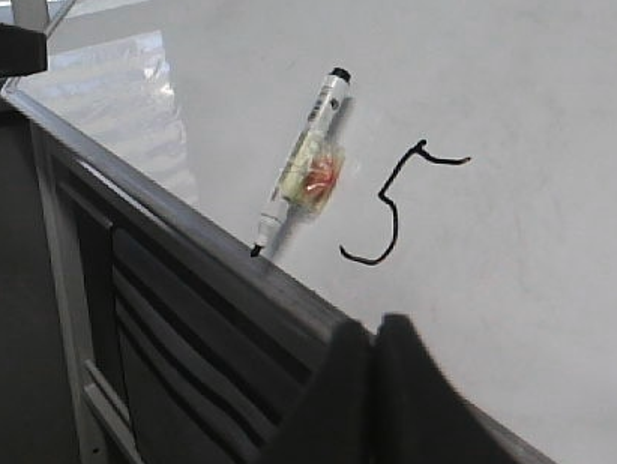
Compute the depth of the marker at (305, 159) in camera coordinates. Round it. 0.46 metres
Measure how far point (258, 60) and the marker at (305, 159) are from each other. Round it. 0.16 metres
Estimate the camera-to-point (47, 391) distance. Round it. 1.16 metres
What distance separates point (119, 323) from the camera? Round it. 0.85 metres
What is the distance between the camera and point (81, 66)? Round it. 0.79 metres
